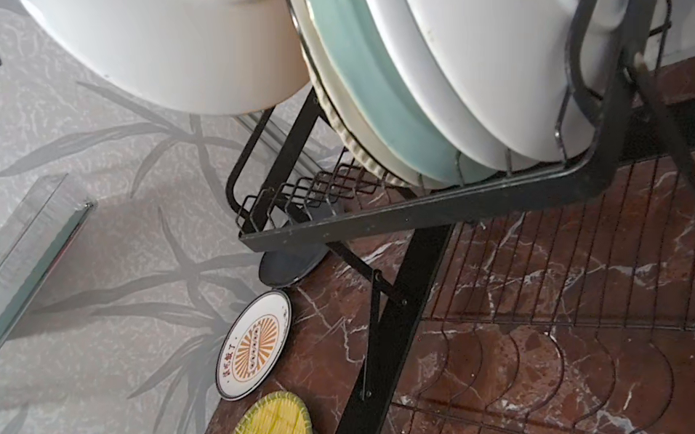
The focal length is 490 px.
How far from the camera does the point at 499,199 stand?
219 mm

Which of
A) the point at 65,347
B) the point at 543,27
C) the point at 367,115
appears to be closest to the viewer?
the point at 543,27

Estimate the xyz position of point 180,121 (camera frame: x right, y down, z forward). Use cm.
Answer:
(-30.1, -15.6, 86.0)

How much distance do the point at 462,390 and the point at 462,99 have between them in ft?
1.130

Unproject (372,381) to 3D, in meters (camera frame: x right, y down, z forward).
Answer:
(0.022, 0.150, 0.471)

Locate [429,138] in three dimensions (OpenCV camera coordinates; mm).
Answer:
(33, -30, 219)

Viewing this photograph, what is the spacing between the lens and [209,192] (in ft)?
2.888

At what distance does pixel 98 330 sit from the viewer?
73.1 centimetres

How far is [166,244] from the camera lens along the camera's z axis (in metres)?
0.819

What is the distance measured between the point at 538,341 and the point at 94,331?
0.639 meters

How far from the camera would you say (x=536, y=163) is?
22.3 cm

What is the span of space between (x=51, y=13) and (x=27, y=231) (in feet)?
1.937

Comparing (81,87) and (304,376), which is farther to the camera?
(81,87)

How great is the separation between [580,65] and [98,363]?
0.766 metres

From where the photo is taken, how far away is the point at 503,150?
215mm

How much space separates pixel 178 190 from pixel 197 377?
0.312 m

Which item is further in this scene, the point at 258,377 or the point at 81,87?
the point at 81,87

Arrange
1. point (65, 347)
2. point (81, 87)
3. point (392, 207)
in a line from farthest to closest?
point (81, 87) > point (65, 347) > point (392, 207)

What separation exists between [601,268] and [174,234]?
2.109ft

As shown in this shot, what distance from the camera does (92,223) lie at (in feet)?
2.441

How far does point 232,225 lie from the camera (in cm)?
90.4

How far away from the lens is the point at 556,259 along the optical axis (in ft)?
1.611

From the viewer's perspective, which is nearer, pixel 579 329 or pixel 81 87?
pixel 579 329
